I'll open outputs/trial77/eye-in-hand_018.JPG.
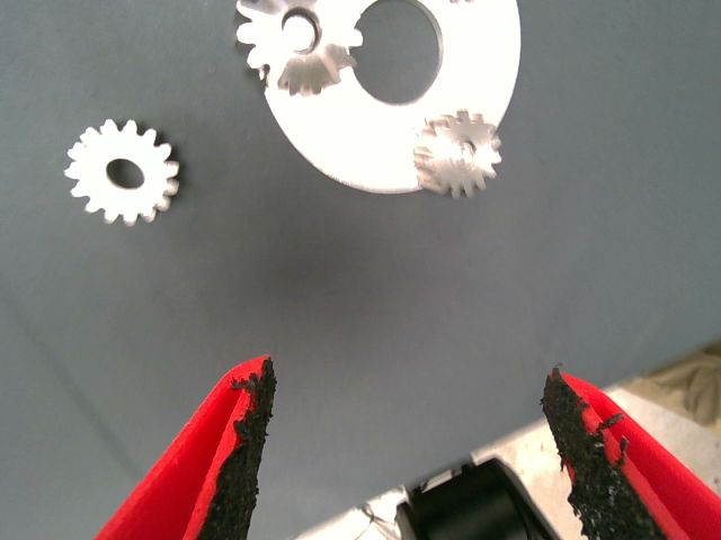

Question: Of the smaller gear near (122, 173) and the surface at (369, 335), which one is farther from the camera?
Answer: surface at (369, 335)

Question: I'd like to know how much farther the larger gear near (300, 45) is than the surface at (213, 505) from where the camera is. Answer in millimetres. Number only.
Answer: 146

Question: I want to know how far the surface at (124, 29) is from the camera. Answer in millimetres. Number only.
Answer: 192

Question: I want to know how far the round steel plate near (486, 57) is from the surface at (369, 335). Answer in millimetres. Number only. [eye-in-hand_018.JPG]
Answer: 176

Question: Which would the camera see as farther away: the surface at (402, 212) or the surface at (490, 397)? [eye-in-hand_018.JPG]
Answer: surface at (490, 397)

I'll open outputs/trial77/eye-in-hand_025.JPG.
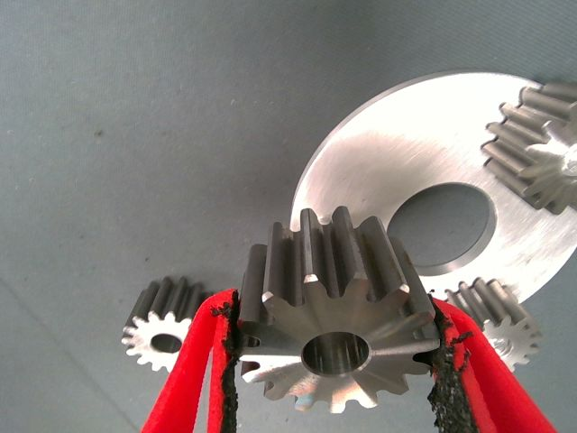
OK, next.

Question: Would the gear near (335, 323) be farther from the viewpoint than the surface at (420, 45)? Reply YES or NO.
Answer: NO

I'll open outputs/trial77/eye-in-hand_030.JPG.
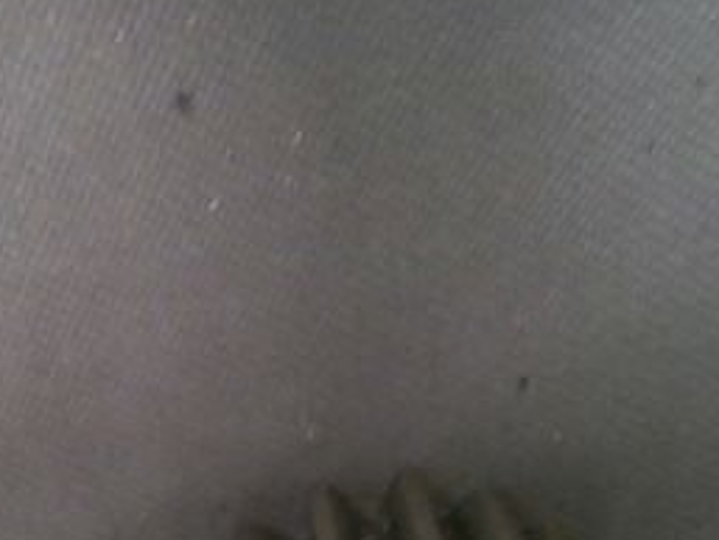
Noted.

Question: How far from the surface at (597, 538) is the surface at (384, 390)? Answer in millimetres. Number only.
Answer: 30

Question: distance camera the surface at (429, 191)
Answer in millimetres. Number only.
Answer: 96

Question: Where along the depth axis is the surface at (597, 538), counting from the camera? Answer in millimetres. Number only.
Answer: 115

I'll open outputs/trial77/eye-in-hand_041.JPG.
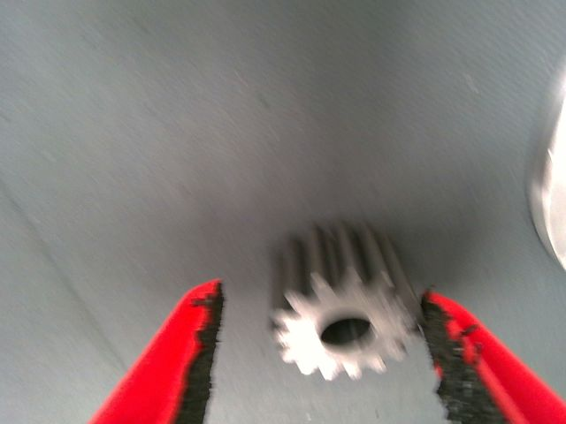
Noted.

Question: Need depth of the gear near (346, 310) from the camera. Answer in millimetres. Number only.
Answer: 85

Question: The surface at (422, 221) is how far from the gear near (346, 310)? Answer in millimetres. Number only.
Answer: 43

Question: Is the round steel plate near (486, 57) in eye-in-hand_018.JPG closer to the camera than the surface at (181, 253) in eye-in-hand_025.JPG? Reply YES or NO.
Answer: NO

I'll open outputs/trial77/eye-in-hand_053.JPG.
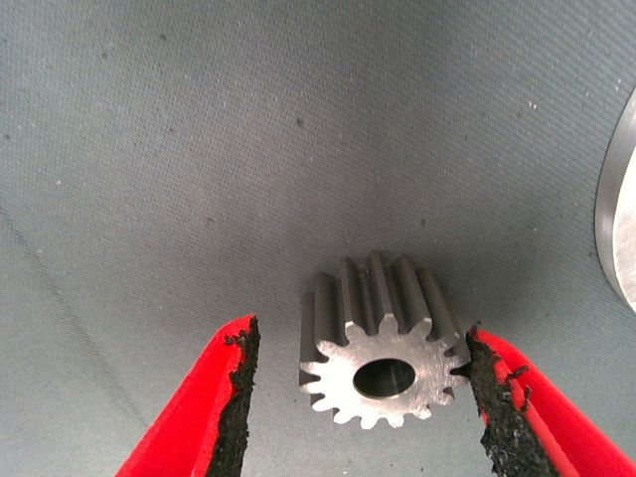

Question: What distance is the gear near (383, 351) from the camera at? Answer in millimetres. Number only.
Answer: 85

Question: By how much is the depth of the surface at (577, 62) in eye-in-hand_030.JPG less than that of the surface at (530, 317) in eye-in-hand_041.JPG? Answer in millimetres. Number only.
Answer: 44

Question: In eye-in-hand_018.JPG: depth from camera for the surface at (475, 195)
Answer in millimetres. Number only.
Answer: 272

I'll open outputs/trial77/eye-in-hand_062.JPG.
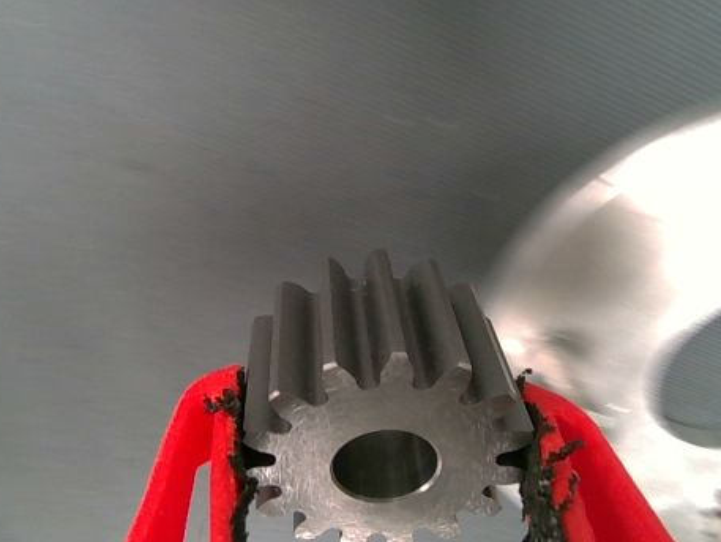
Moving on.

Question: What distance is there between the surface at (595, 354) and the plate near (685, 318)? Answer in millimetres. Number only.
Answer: 22

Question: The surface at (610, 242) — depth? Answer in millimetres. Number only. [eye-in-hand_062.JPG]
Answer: 138

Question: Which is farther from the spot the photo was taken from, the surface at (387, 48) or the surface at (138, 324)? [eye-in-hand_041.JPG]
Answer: surface at (138, 324)

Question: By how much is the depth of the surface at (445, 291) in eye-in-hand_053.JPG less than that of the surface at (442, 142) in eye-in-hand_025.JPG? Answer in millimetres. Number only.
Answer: 25

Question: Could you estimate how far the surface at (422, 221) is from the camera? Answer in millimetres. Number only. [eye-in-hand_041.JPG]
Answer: 110

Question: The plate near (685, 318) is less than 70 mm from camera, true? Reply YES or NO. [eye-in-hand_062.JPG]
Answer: NO

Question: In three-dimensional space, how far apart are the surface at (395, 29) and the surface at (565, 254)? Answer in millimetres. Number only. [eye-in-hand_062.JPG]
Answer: 62

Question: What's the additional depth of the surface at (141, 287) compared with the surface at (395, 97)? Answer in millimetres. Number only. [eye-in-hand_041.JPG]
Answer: 34

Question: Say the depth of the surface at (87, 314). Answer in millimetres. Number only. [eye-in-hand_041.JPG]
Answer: 129

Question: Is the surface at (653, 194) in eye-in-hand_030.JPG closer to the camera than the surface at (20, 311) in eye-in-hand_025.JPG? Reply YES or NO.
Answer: YES

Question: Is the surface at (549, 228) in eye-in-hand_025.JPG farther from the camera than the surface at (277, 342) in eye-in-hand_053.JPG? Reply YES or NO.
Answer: YES

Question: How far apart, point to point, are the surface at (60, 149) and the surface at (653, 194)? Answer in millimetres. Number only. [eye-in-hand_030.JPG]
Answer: 50

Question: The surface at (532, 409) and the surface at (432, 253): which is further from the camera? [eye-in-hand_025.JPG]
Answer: surface at (432, 253)

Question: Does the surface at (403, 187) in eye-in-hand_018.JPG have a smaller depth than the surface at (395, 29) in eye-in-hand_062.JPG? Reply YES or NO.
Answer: NO

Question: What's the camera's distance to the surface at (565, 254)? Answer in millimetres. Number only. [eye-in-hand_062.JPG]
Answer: 140

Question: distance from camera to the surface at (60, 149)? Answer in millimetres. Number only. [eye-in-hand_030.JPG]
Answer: 90

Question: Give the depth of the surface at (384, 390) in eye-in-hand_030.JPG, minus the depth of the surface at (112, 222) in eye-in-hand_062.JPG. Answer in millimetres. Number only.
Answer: -33

